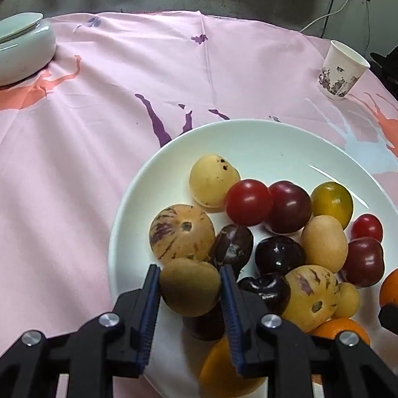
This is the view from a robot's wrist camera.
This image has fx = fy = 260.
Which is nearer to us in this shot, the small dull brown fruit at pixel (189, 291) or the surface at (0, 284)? small dull brown fruit at pixel (189, 291)
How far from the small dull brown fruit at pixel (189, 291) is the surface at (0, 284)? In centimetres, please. 15.0
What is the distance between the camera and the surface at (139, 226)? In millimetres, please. 166
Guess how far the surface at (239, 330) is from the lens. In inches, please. 3.1
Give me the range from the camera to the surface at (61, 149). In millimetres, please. 219
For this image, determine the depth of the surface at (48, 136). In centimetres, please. 22.6
